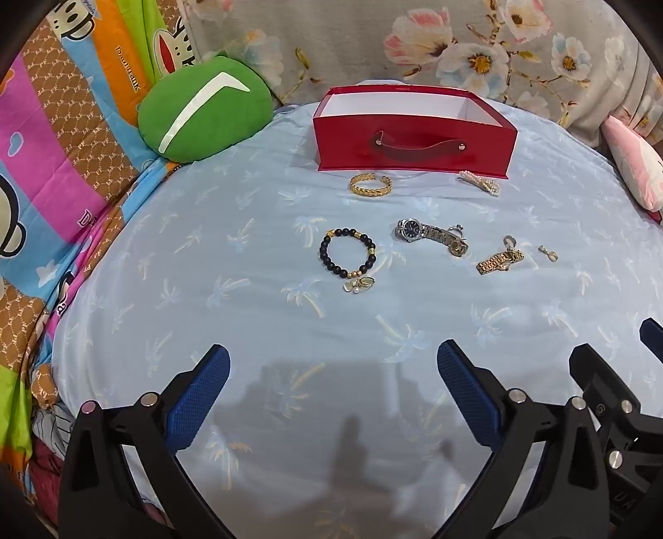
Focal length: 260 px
Input: Depth reading at the green cushion located at x=204, y=110?
[1] 468 mm [2] 77 mm [3] 256 mm [4] 140 mm
Output: [1]
Input: How far is the silver watch located at x=431, y=235 from me, looking through this camera?
[1] 82 mm [2] 486 mm [3] 148 mm [4] 269 mm
Output: [4]
Input: How much distance lies between the green cushion located at x=204, y=110 and the pearl clip located at x=480, y=184, point to point?
[1] 323 mm [2] 600 mm [3] 1118 mm
Output: [2]
Input: which is deeper the small gold earring located at x=549, y=254 or the open red box located at x=414, y=145
[1] the small gold earring [2] the open red box
Output: [2]
Input: How far from the camera would you say the pearl clip located at x=480, y=184 is?
[1] 321 mm [2] 179 mm [3] 99 mm [4] 577 mm
Output: [1]
Input: Compute the norm of the vector from the small gold earring located at x=549, y=254 to the open red box located at x=414, y=145.
[1] 492 mm [2] 122 mm [3] 245 mm [4] 61 mm
Output: [3]
Input: Estimate how far from the lens the gold watch located at x=499, y=260 is.
[1] 571 mm [2] 233 mm [3] 364 mm
Output: [2]
Input: Find the distance between pixel x=282, y=370 and the camera.
[1] 99 mm [2] 197 mm [3] 392 mm [4] 50 mm
Output: [2]
